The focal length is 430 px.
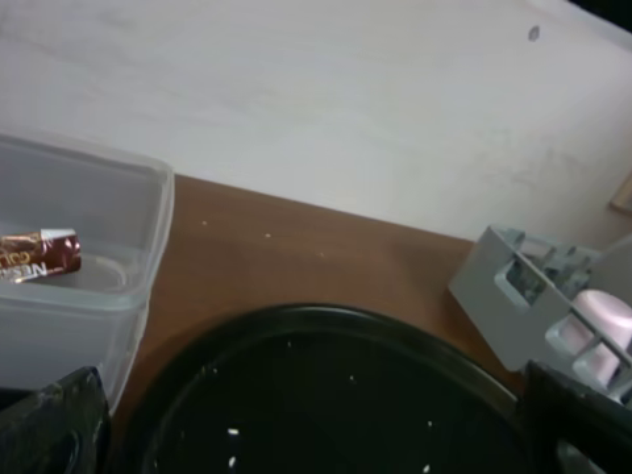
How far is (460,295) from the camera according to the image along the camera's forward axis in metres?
0.559

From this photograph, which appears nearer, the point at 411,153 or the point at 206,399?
the point at 206,399

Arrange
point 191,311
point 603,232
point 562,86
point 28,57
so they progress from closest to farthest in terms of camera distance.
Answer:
point 191,311, point 28,57, point 562,86, point 603,232

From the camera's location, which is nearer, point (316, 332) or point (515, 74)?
point (316, 332)

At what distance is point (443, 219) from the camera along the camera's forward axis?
0.733 metres

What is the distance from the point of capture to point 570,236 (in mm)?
820

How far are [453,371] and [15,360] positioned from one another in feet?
1.172

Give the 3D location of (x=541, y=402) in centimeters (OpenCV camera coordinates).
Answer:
(4.6, 3.4, 8.6)

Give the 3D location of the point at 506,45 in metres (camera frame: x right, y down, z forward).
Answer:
(0.268, -0.270, 0.598)

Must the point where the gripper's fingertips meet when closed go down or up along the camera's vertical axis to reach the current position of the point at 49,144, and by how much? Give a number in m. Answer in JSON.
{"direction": "up", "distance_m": 0.109}

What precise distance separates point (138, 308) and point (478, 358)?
0.376 meters

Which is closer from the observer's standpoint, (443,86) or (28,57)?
(28,57)

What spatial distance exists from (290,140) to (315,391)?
0.370 metres

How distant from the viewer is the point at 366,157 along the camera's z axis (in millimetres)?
643

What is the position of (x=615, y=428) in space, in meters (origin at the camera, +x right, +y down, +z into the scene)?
(0.047, 0.030, 0.066)

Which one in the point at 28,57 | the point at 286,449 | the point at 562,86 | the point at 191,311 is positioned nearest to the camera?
the point at 286,449

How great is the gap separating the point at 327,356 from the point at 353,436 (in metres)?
0.079

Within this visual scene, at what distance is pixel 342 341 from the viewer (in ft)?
1.328

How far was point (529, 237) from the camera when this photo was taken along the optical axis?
1.895ft

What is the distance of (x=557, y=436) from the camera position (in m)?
0.082

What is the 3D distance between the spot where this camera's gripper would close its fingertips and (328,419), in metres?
0.249

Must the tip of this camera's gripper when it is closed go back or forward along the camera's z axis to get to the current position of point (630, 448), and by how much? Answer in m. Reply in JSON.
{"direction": "back", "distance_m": 0.032}

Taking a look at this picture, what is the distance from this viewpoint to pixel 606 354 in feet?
1.257

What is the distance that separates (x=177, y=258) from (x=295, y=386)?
185 mm

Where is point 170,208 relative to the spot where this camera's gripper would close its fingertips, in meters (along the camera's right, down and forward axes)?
(-0.102, -0.054, 0.209)

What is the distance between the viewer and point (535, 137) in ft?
2.255

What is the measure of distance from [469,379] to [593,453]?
367 mm
